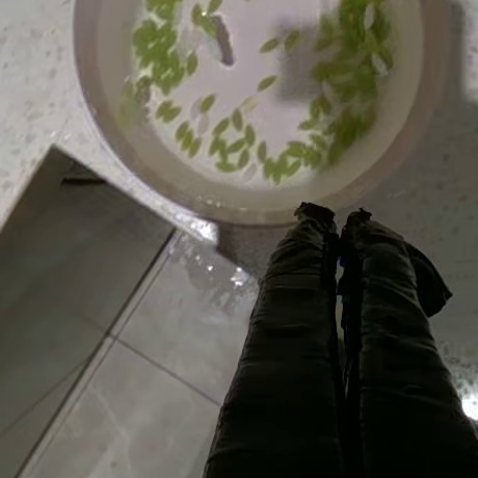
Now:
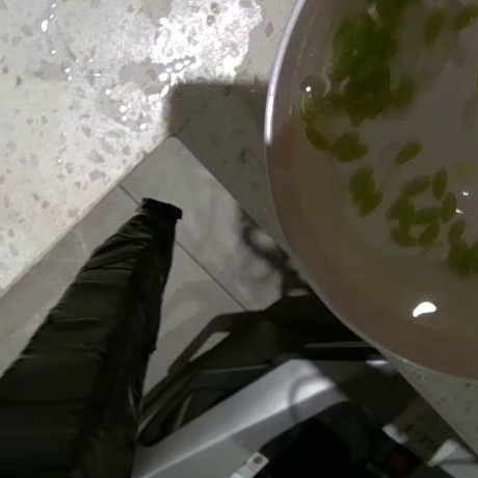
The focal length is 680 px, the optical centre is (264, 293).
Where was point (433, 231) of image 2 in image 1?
[246, 155]
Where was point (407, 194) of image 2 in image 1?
[218, 133]
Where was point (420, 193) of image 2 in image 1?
[226, 130]
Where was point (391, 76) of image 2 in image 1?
[178, 55]
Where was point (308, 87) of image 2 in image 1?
[126, 79]
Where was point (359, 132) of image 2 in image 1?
[171, 99]
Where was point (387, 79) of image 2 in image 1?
[176, 58]
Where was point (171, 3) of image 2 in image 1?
[32, 55]
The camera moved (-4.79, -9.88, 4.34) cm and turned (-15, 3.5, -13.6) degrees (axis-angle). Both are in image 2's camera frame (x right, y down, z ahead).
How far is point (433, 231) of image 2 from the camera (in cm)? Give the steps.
In image 1: (246, 155)
Lens distortion: small
Without the rotation = (246, 155) rotated by (15, -3.5, 13.6) degrees = (260, -50)
Disparity in y = -50 - 231 = -281 px
Pixels from centre = -50 - 293 = -343 px
Depth = (focal length * move down - pixels from centre * move ahead) / disparity = (680 * (-9.88) - (-343) * 4.34) / (-281) = (-6718.4 - (-1488.62)) / (-281) = -5229.78 / (-281) = 18.6 cm
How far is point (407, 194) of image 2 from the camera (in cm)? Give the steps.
In image 1: (218, 133)
Lens distortion: small
Without the rotation = (218, 133) rotated by (15, -3.5, 13.6) degrees = (235, -84)
Disparity in y = -84 - 194 = -278 px
Pixels from centre = -84 - 293 = -377 px
Depth = (focal length * move down - pixels from centre * move ahead) / disparity = (680 * (-9.88) - (-377) * 4.34) / (-278) = (-6718.4 - (-1636.18)) / (-278) = -5082.22 / (-278) = 18.3 cm
